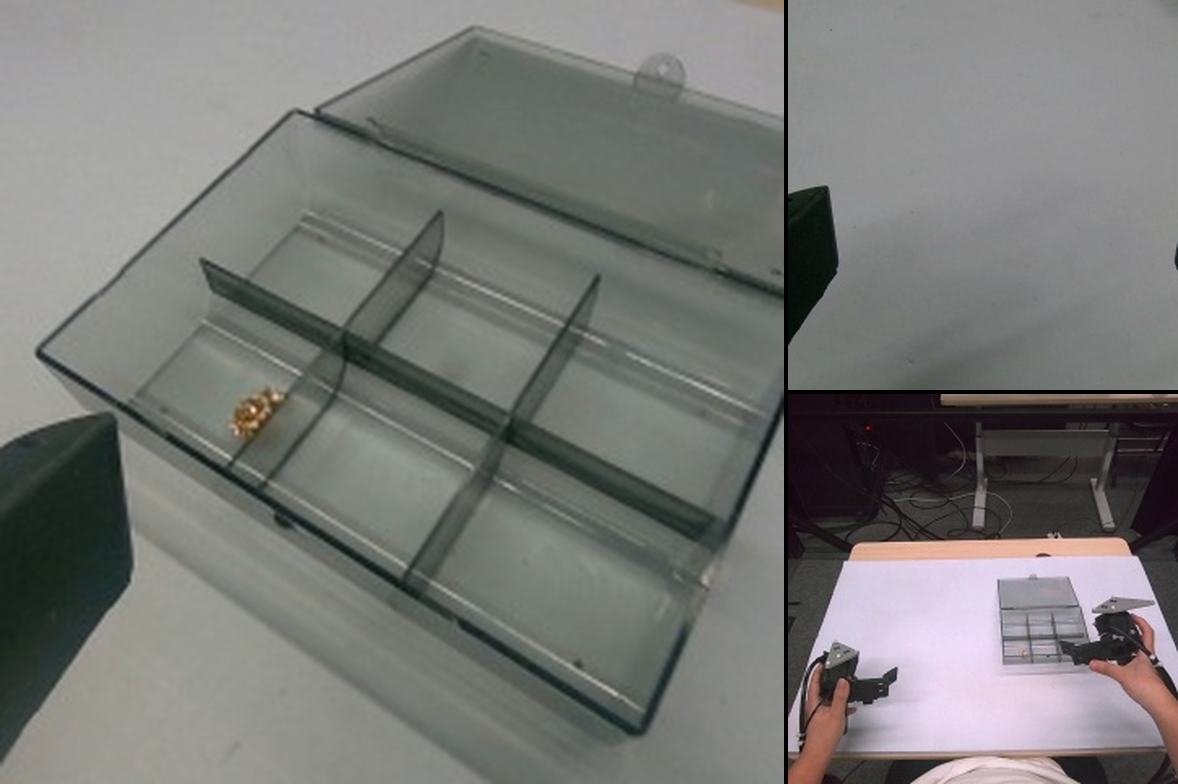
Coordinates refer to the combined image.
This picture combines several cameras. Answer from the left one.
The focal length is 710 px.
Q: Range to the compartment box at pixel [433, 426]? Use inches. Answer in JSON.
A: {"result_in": 8.8}
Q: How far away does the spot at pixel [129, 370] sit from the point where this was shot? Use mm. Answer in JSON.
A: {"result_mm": 233}
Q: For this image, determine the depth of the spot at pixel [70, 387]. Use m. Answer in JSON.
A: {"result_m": 0.202}
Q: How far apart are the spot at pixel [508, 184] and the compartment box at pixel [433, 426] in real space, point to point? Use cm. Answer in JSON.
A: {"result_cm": 8.0}
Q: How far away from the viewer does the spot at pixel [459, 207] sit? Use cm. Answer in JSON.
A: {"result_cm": 24.9}
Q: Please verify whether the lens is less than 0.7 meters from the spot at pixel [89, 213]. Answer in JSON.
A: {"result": true}
